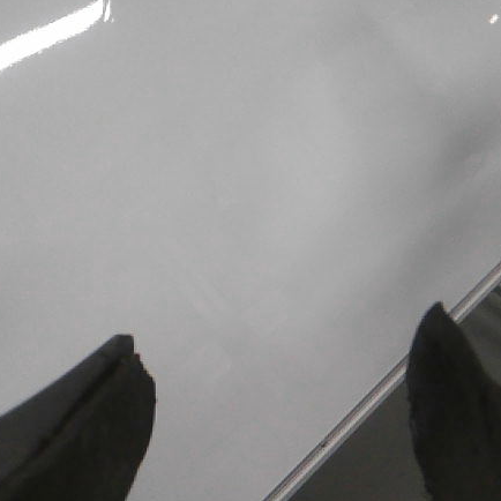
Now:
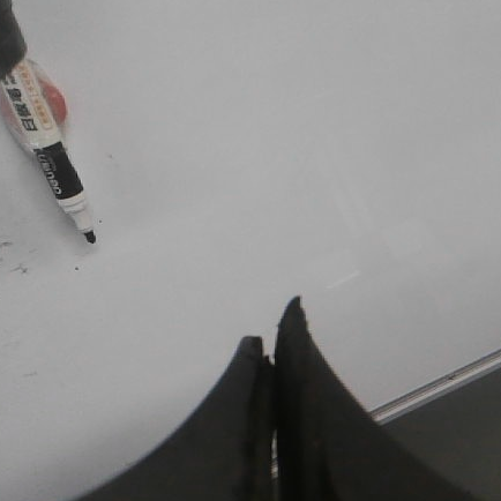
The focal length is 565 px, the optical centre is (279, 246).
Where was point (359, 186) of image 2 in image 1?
[176, 292]
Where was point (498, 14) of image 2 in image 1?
[255, 115]
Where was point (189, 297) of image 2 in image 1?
hidden
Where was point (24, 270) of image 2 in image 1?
out of view
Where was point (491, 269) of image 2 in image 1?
[325, 332]
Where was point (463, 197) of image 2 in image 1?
[278, 276]
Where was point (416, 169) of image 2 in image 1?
[226, 262]
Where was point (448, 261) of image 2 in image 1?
[284, 336]
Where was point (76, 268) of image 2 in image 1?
out of view
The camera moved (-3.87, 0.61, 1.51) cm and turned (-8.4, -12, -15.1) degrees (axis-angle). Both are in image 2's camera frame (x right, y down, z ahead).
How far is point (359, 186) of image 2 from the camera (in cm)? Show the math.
In image 1: (176, 292)
Lens distortion: small
With the camera's turn undone = (176, 292) rotated by (8.4, 12, 15.1) degrees = (297, 197)
Parallax in x = 297 - 359 = -62 px
Pixels from centre = 297 - 279 = 18 px
Depth = (focal length · move right - pixels from centre · move ahead) / parallax = (565 · (-3.87) - 18 · 1.51) / (-62) = (-2186.55 - 27.18) / (-62) = -2213.73 / (-62) = 35.7 cm
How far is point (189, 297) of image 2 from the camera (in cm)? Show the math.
In image 1: hidden, so can't triangulate
Depth by eye ≈ 35.7 cm
